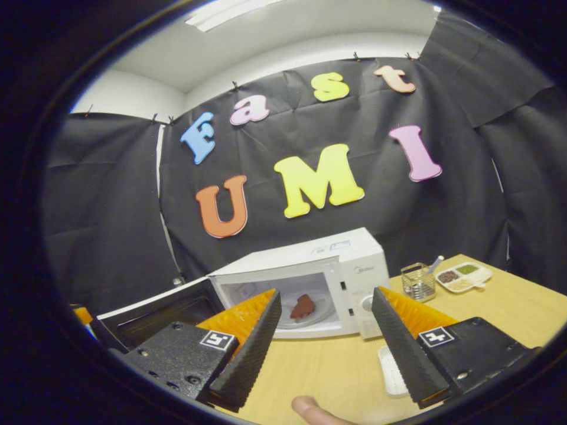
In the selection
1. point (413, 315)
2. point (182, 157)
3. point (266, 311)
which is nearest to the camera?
point (413, 315)

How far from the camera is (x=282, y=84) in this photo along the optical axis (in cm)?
89.0

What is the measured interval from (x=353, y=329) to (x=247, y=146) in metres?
0.968

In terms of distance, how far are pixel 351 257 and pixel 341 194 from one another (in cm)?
52.1

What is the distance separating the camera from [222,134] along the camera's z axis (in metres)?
0.947

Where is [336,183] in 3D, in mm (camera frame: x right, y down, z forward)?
(230, -143, 791)

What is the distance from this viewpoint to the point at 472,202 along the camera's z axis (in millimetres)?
536

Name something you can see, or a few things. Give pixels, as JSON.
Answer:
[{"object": "table", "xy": [504, 307]}]

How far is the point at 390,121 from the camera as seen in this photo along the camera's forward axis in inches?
27.49

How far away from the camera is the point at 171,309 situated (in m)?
0.304

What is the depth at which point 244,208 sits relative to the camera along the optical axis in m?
0.890

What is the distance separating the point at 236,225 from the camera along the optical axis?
2.901ft

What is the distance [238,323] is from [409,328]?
10.1 cm

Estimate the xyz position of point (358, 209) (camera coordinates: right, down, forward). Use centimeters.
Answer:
(31.3, -1.7, 75.3)

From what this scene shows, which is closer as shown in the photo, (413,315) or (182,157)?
(413,315)

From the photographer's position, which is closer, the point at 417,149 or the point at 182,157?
the point at 417,149

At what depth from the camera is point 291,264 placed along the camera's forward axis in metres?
0.380

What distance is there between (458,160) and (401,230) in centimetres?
49.4
